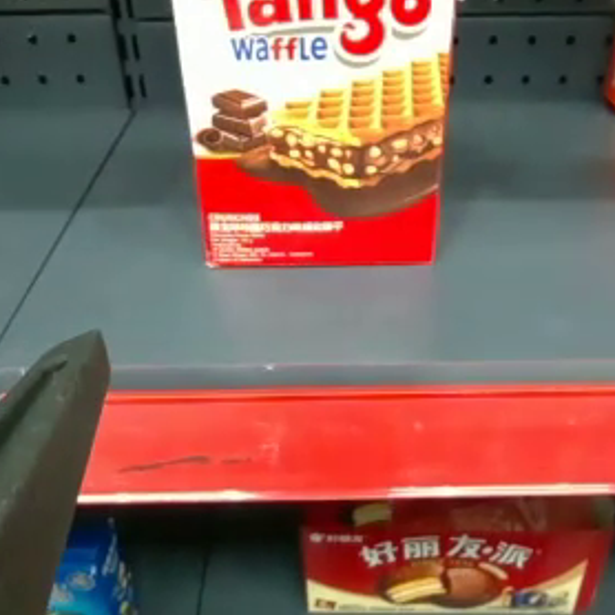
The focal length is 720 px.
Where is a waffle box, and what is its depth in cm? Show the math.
Location: (315, 58)
Edges: (191, 124), (443, 124)
Size in pixels = 443 - 191 = 252 px
True size ≈ 10.3 cm
Depth = focal length × true size / size in pixels = 720 × 10.3 / 252 = 29.4 cm
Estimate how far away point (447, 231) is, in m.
0.35
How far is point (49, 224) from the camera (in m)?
0.36
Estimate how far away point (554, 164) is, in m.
0.42
